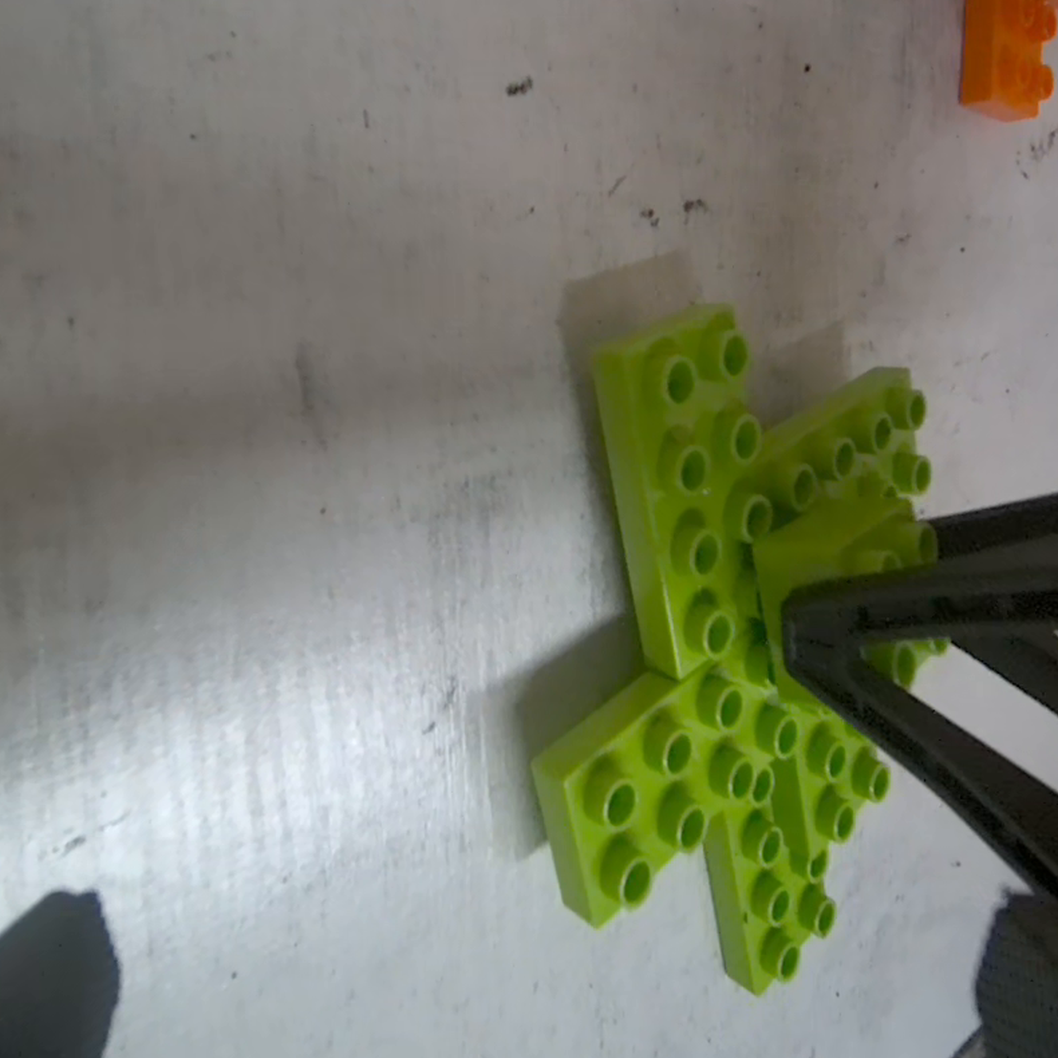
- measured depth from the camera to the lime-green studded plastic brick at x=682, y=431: 173 mm
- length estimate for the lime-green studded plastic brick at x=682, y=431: 64 mm
